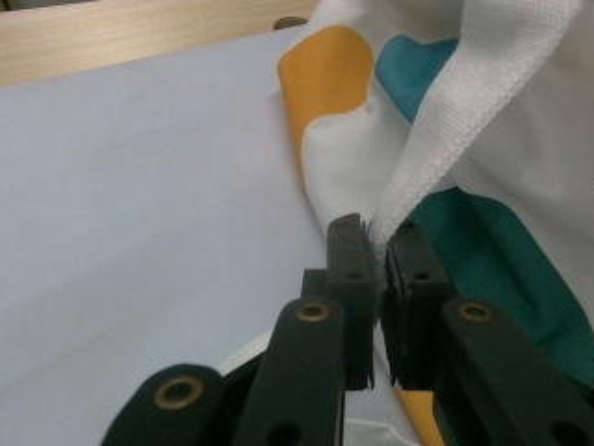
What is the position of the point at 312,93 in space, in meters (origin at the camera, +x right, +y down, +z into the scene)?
(0.009, -0.073, 0.228)

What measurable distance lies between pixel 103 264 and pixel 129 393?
61mm

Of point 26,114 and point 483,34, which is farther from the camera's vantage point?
point 26,114

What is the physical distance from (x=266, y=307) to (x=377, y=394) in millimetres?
67

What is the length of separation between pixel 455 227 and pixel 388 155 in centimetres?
4.8

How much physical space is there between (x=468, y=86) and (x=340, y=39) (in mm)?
161

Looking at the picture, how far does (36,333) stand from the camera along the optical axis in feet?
0.586

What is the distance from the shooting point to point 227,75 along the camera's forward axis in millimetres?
280

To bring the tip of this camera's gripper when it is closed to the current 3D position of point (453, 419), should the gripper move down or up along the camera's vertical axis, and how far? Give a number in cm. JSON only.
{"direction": "down", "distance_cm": 2.7}

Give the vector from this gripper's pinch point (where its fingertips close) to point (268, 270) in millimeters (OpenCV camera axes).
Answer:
(-34, 17, 99)

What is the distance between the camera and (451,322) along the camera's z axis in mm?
67

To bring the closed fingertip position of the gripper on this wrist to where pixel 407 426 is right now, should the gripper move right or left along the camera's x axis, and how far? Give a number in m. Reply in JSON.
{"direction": "right", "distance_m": 0.031}

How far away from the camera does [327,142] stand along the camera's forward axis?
0.696ft

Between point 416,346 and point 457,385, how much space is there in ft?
0.038

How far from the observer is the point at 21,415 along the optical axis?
0.535 ft

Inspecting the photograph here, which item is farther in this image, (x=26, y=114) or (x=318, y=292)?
(x=26, y=114)

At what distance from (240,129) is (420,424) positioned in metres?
0.192

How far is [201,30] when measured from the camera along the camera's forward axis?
33.1 centimetres

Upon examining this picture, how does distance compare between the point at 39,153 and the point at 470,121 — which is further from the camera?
the point at 39,153

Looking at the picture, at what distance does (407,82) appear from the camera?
0.187 metres

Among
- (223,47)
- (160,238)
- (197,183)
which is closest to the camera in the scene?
(160,238)

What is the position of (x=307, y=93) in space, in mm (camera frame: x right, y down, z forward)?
(6, -73, 230)

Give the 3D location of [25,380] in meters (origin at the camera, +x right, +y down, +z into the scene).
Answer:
(-0.107, 0.062, 0.169)

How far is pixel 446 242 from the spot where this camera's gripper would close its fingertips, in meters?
0.090

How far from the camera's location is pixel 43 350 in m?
0.176

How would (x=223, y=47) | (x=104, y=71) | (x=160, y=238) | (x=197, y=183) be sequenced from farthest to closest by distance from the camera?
(x=223, y=47) > (x=104, y=71) > (x=197, y=183) > (x=160, y=238)

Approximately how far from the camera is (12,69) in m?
0.278
